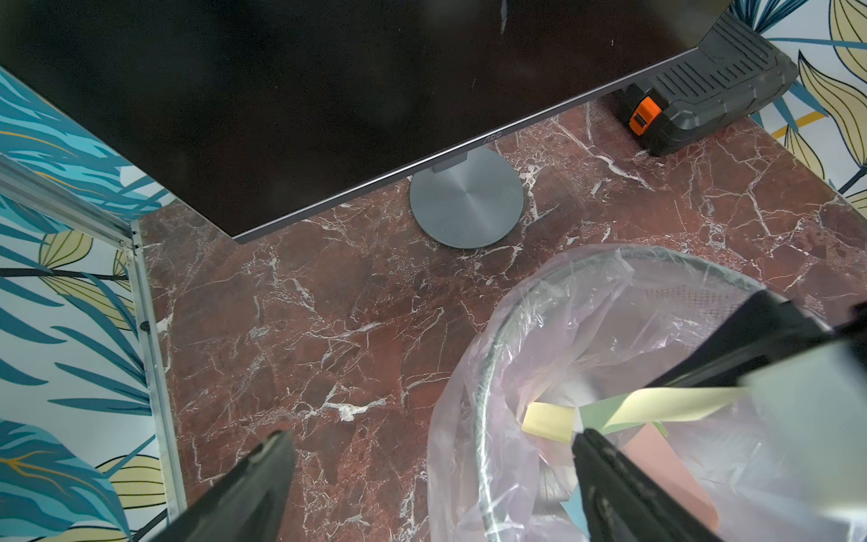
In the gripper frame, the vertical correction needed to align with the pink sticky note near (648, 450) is 6 inches down.
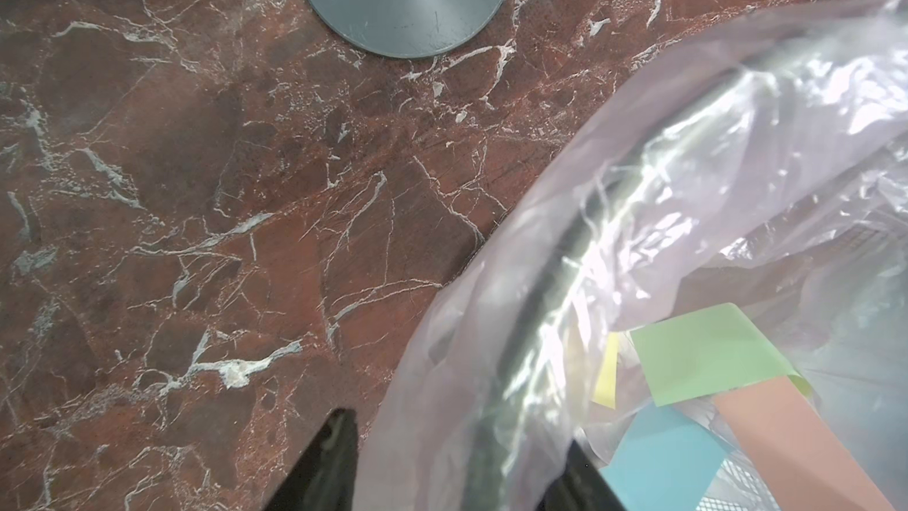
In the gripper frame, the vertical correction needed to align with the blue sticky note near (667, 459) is 6 inches down.
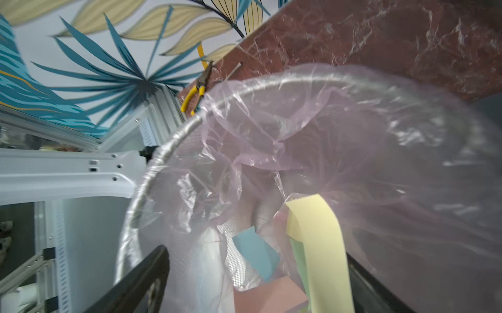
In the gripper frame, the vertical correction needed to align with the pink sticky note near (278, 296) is 4 inches down.
